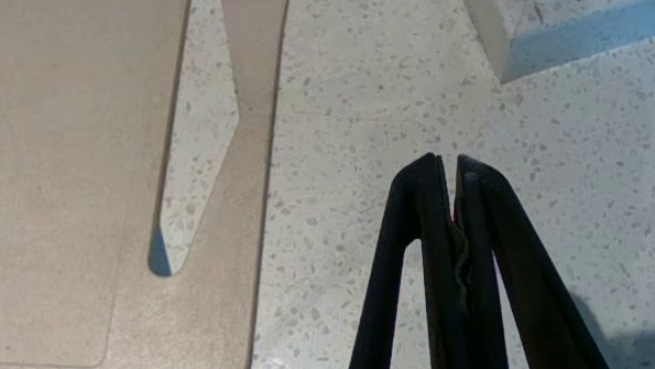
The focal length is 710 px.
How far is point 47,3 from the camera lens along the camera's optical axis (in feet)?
1.250

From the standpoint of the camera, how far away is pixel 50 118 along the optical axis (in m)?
0.358

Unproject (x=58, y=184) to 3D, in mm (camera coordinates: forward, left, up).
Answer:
(346, 126, 0)

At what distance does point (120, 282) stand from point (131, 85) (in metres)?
0.100

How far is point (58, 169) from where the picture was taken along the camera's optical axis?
348 millimetres

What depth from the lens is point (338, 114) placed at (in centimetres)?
34.9

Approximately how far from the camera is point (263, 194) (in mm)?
337

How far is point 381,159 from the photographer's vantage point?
1.113 feet

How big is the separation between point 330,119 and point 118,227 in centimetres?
11.2

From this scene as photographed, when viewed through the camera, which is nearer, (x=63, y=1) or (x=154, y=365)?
(x=154, y=365)

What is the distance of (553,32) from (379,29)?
0.297ft

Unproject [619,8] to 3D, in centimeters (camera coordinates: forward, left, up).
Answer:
(31.0, -13.3, 8.0)

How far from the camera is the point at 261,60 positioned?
36.1 cm

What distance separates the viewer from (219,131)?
35.0 centimetres

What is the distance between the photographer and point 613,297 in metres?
0.305

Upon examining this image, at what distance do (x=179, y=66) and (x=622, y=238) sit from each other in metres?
0.231

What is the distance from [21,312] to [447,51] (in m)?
0.236

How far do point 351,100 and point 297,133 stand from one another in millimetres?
32

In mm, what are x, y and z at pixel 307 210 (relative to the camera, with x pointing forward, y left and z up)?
(334, 8, -12)
